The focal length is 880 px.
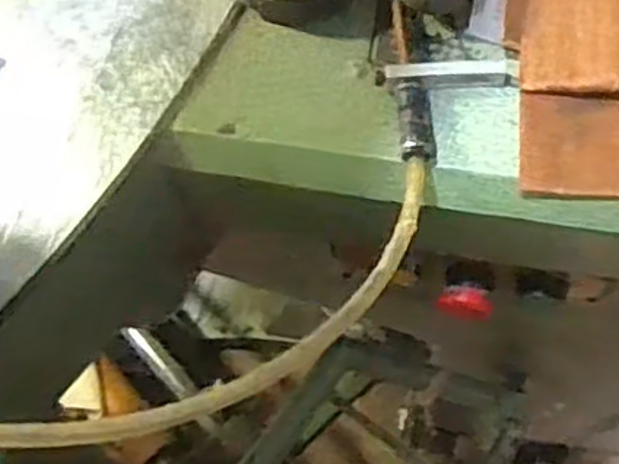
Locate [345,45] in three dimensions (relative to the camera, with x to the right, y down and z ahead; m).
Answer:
(0.017, -0.082, 0.383)

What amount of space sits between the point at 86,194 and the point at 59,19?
83 millimetres

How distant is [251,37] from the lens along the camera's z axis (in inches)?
15.28

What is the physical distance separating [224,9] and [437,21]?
9.4 centimetres

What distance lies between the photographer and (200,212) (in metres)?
0.462

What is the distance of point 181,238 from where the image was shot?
1.499ft

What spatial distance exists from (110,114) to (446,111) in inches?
5.50

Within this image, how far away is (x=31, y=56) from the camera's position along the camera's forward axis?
39.8 cm

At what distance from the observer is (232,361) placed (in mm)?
1687

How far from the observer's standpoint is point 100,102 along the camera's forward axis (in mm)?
384

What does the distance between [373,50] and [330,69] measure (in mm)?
21

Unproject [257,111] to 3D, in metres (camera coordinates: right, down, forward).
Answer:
(-0.020, -0.051, 0.378)

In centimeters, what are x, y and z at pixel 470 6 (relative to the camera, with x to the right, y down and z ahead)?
(7.2, -10.0, 37.8)

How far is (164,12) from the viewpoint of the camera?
39.7 centimetres

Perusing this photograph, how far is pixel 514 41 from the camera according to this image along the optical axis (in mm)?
371

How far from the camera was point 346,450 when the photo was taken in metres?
1.525
